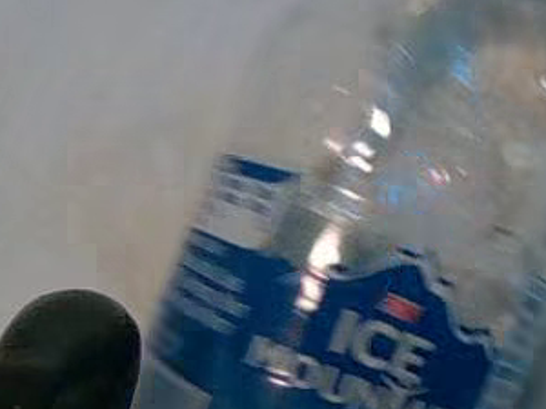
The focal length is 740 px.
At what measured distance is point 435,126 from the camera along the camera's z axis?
0.115 meters

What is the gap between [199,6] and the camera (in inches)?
7.89

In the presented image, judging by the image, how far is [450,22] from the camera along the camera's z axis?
4.71 inches

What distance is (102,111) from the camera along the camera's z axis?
212 millimetres

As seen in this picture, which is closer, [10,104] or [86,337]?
[86,337]

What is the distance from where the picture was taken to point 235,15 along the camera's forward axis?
192mm

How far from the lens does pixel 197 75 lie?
0.194m

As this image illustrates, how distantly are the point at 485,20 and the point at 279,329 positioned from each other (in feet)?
0.196

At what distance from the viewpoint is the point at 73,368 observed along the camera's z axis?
0.079m

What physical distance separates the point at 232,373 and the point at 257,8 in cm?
11.1

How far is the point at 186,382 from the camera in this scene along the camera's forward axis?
0.109m

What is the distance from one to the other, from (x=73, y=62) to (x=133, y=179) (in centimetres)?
5.0

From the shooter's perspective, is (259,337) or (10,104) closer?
(259,337)

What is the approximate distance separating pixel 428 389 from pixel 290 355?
20mm

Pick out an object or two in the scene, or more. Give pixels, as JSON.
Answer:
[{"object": "clear water bottle", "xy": [364, 326]}]

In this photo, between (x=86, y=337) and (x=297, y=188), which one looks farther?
(x=297, y=188)

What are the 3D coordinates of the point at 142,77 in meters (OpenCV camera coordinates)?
(-0.035, -0.034, 0.206)

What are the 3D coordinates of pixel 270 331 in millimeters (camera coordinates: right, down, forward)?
(0, 18, 102)
